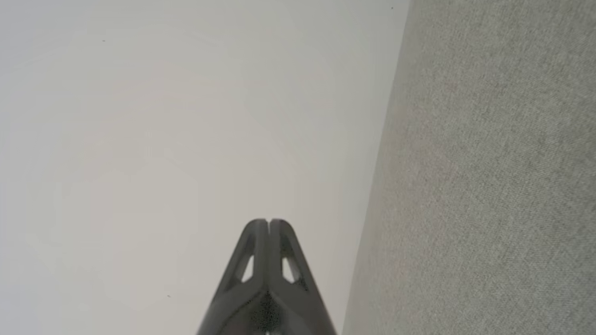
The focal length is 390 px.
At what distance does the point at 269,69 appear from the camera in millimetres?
537

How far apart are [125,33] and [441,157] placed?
426 millimetres

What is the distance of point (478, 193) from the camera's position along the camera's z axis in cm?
23.7

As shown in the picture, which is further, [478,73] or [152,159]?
[152,159]

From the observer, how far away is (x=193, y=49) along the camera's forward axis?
20.34 inches

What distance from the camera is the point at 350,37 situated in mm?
538

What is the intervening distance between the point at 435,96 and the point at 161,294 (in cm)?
54.8

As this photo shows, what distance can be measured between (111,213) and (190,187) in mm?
128

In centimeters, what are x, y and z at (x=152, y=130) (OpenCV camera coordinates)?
(-20.7, -5.2, 54.6)

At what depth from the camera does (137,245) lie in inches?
23.81

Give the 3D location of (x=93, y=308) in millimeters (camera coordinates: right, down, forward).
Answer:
(-343, 236, 632)

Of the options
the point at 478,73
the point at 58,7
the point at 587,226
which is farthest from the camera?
the point at 58,7

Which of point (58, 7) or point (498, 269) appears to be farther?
point (58, 7)

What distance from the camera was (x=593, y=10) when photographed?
0.157 meters

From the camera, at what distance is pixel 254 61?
20.93 inches

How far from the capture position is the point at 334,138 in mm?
578

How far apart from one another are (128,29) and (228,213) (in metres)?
0.300

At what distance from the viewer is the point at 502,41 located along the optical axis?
0.212 metres

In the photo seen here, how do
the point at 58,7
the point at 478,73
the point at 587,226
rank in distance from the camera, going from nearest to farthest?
the point at 587,226 < the point at 478,73 < the point at 58,7

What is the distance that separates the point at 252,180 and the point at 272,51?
0.622 feet

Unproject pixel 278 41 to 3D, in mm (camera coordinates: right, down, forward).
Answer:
(-27, -169, 528)

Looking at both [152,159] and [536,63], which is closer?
[536,63]

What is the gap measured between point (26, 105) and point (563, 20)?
59.1 cm
